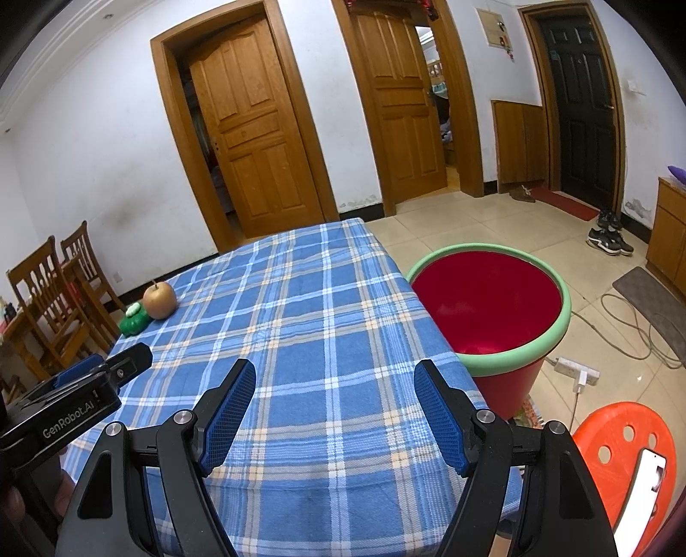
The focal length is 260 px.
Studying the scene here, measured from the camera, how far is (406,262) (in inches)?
55.81

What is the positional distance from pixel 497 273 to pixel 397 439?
1.110 feet

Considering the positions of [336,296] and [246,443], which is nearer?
[246,443]

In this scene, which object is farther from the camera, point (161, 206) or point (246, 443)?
point (161, 206)

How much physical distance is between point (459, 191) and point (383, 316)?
7.929ft

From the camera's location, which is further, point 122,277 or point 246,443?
point 122,277

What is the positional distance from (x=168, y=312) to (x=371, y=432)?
404mm

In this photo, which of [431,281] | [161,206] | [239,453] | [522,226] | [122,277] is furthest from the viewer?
[122,277]

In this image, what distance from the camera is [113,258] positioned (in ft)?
5.657

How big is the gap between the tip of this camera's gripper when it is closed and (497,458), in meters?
0.089

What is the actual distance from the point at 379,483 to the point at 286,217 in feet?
7.275

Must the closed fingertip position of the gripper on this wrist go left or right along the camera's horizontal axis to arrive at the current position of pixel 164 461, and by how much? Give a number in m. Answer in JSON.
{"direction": "left", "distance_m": 0.048}

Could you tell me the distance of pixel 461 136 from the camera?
1855mm

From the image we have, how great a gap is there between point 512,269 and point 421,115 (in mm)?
2244

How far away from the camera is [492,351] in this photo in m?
0.456

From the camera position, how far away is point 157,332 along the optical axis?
1.260 ft

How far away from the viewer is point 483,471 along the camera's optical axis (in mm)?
49

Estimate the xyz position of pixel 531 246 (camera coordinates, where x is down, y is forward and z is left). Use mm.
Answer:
(-278, 1243, -1147)

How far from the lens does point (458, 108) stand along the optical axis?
1650 mm

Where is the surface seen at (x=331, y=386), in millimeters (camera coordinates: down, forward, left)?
(85, 233, 5)

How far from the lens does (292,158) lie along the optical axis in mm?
1859

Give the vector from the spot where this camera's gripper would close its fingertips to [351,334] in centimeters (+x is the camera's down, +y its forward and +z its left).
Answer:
(0.8, 15.2, -1.4)

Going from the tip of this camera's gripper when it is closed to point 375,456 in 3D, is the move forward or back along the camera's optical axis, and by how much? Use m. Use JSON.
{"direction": "forward", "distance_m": 0.039}

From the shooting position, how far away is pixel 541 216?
149.8 centimetres

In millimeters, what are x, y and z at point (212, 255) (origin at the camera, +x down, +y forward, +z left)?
(-304, 1943, 998)

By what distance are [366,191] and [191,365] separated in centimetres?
184.0

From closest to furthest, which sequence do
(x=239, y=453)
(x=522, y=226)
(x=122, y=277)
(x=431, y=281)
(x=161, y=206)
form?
(x=239, y=453) → (x=431, y=281) → (x=522, y=226) → (x=161, y=206) → (x=122, y=277)
